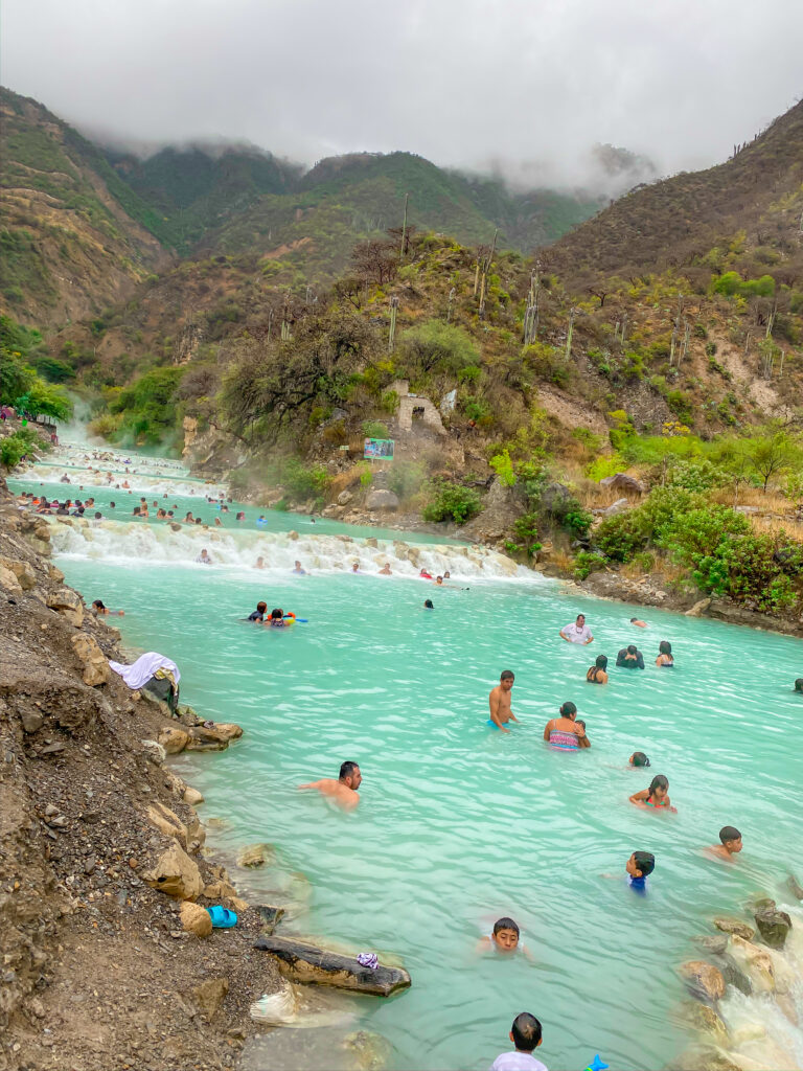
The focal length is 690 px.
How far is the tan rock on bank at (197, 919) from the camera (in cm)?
386.9
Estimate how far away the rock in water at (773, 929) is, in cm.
504.3
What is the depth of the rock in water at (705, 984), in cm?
446.5
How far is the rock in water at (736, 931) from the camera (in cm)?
508.6
